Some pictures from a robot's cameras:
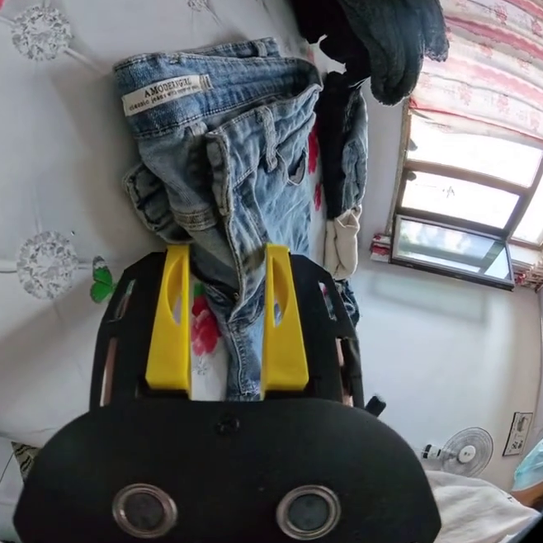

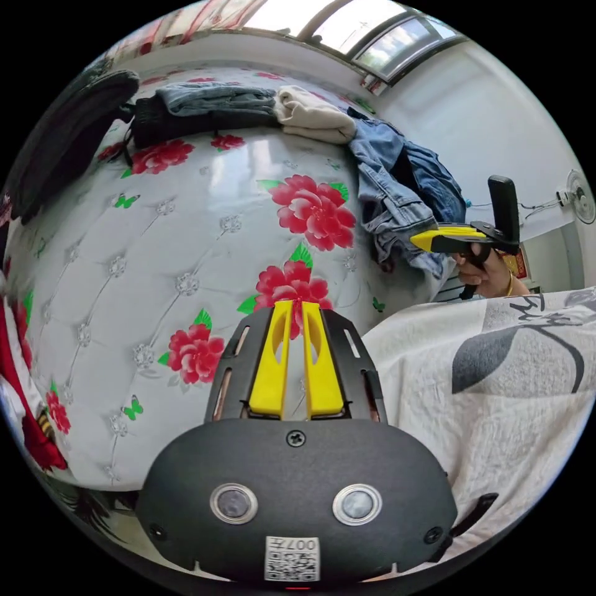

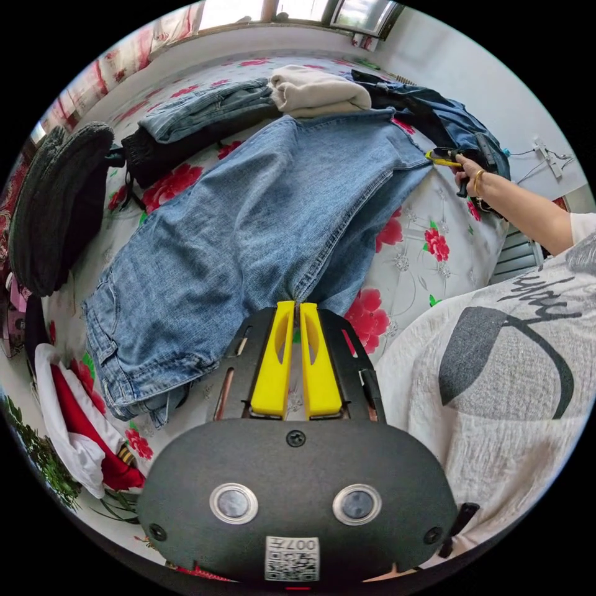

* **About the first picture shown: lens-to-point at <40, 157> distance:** 70 mm
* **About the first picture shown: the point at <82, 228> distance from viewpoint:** 105 mm
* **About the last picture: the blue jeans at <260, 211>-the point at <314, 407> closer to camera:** the point at <314, 407>
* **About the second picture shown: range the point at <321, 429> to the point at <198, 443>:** 42 mm
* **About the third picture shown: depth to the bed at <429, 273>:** 267 mm
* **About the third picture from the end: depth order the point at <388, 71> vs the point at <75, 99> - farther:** the point at <388, 71>
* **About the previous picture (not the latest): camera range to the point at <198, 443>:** 40 mm
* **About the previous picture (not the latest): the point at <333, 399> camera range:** 64 mm
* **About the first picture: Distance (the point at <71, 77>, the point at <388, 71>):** 410 mm
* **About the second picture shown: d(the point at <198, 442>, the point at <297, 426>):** 34 mm
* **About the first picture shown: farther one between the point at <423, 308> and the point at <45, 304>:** the point at <423, 308>
